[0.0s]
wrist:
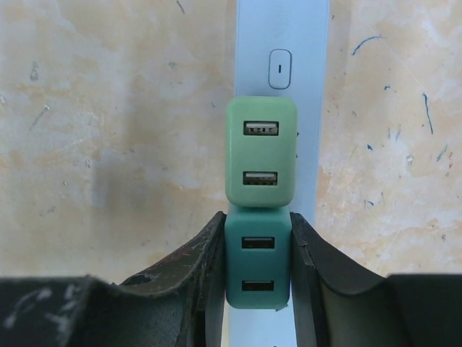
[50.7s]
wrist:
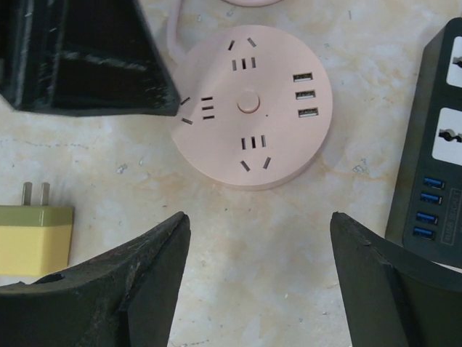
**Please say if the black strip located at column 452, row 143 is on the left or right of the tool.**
right

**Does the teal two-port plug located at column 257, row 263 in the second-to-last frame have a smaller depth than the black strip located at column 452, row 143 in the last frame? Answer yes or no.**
yes

